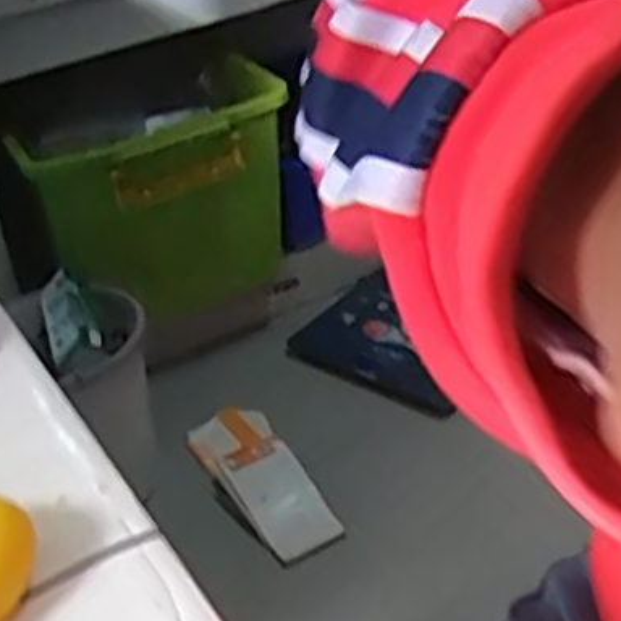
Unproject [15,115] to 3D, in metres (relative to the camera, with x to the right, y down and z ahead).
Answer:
(-0.347, -0.229, 1.225)

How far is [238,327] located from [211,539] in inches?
14.47

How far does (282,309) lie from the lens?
5.051 ft

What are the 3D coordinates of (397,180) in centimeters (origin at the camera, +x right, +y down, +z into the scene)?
(1.4, -2.1, 16.7)

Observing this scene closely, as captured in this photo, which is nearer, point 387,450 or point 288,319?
point 387,450

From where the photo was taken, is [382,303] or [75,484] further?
[382,303]

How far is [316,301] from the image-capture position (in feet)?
5.135

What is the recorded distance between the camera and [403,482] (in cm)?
126.2

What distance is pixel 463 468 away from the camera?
4.108 ft

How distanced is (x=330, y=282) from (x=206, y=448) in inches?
15.20

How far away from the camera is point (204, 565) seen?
1174mm

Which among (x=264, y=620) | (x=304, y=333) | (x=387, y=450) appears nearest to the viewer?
(x=264, y=620)

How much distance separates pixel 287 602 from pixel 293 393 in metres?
0.440

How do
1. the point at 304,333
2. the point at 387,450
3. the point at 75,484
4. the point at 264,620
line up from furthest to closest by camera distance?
1. the point at 304,333
2. the point at 387,450
3. the point at 264,620
4. the point at 75,484

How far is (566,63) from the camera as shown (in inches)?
6.27

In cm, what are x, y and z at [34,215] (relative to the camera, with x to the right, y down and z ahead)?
(-34.5, -11.8, 130.8)

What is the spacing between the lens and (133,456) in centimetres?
117.4

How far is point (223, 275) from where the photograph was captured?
143.5cm

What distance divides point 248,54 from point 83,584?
124.4cm

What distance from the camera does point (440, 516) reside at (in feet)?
3.979

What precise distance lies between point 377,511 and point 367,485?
0.154ft

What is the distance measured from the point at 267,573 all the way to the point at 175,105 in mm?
603

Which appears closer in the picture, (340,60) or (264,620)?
(340,60)
